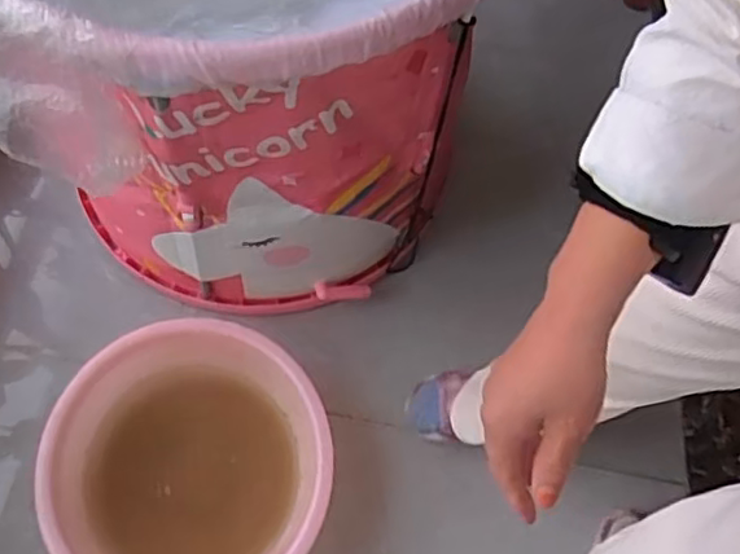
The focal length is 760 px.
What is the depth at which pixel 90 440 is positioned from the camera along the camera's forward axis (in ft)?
3.325

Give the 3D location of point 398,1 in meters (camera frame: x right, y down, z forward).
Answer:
(0.026, -0.263, 0.700)

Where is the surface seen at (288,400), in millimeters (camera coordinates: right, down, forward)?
(-114, 160, 1043)

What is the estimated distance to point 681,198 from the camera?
0.426m

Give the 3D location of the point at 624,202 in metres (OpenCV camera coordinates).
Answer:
(0.140, -0.044, 0.438)

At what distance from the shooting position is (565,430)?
0.481 meters

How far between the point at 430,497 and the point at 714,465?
0.401 metres

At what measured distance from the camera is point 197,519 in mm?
1063

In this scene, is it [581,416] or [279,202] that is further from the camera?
[279,202]

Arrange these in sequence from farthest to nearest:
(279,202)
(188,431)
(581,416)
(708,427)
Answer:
1. (708,427)
2. (188,431)
3. (279,202)
4. (581,416)

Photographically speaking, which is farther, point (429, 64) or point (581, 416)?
point (429, 64)

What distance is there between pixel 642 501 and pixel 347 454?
16.09 inches

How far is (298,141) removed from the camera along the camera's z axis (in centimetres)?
83.7

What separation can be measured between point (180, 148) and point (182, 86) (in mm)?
151

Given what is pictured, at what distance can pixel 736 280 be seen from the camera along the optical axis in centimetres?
60.5

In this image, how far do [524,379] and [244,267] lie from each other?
25.22 inches

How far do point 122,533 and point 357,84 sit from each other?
658mm

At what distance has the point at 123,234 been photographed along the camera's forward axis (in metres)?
1.149

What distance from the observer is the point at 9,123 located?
2.354 feet

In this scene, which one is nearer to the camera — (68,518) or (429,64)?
(429,64)

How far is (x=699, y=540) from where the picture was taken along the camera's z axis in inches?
32.45

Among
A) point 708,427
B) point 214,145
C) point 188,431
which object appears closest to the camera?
point 214,145

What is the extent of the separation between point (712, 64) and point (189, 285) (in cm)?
90.1
